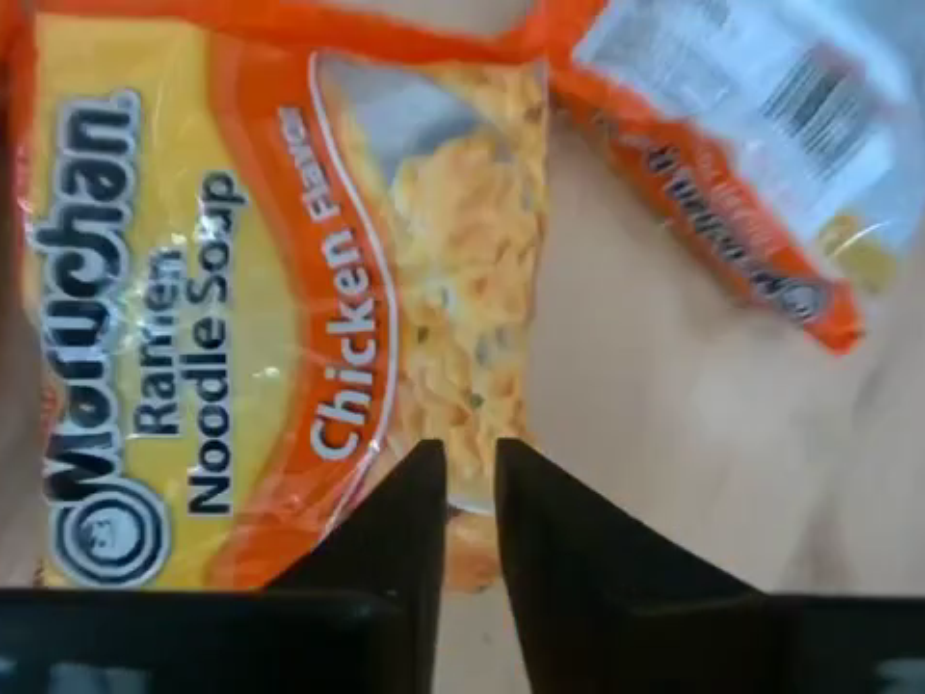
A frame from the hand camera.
how about the barcode seen at (819, 105), up or down from the gripper axis in the gripper cam? Answer in a sentence. Answer: To point straight at the barcode seen at (819, 105), the robot's hand shifts in its camera picture up.
left or right of the gripper, the barcode seen at (819, 105)? Answer in a sentence. Answer: Measured against the claw, the barcode seen at (819, 105) lies right.
Distance from the jaw tips to the barcode seen at (819, 105) along the approach axis? Answer in a sentence. Answer: For the fingertips to be even with the barcode seen at (819, 105), the arm must advance 96mm.
